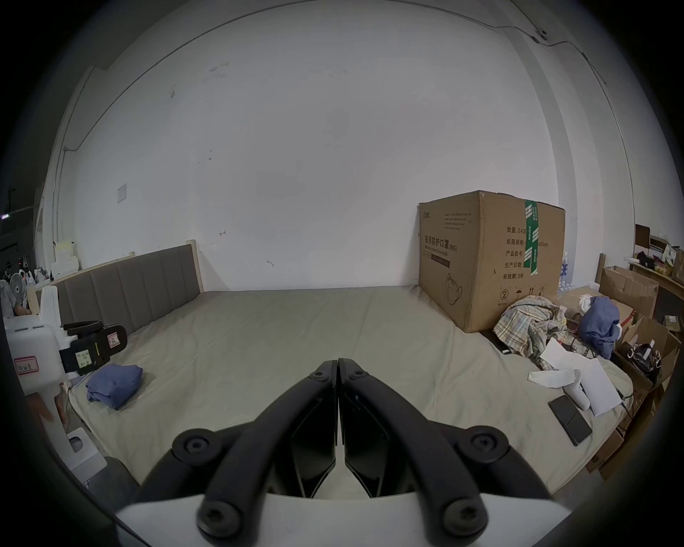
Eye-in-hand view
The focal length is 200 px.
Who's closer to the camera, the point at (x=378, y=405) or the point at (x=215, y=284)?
The point at (x=378, y=405).
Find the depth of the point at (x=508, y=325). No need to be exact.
509mm.
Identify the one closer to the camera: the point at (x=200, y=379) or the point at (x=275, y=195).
The point at (x=200, y=379).
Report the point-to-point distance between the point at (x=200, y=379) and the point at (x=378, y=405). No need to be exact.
608mm.
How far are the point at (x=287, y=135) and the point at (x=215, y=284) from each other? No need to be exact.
1115mm.
